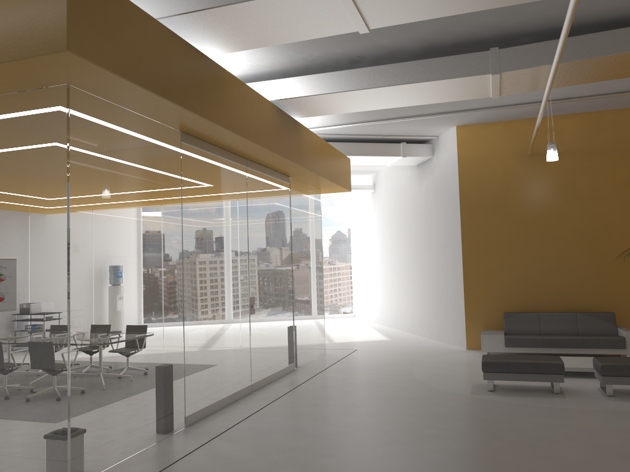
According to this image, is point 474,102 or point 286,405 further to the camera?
point 474,102

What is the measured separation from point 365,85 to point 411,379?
4.30 m

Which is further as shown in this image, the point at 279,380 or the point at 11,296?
the point at 279,380

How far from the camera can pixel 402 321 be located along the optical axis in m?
14.2

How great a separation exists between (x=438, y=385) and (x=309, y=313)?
120 inches

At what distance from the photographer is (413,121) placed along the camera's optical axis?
34.8 ft

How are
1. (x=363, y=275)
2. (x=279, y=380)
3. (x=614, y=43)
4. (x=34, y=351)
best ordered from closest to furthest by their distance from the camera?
(x=34, y=351)
(x=614, y=43)
(x=279, y=380)
(x=363, y=275)

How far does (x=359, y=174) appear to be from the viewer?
16544 millimetres

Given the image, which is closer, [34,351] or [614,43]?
[34,351]

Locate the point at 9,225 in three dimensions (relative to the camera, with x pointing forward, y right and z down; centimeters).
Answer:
(464, -260, -9)

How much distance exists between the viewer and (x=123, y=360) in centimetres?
503

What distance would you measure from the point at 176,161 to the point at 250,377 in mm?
3235

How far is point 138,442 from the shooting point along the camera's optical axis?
17.0 feet

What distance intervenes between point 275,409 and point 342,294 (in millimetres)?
12142

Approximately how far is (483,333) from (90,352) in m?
7.36

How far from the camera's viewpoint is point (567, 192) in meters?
10.4

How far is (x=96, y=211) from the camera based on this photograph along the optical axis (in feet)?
15.7

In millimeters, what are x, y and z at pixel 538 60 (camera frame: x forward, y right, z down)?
(6522, 2673, -2100)

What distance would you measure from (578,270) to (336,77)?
20.2 ft

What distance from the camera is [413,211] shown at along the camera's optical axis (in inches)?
526

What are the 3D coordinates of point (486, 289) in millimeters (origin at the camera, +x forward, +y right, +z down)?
(10741, 3385, 1060)

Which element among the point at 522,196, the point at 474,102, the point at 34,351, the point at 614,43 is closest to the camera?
the point at 34,351

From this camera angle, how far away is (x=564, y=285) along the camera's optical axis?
10.3m
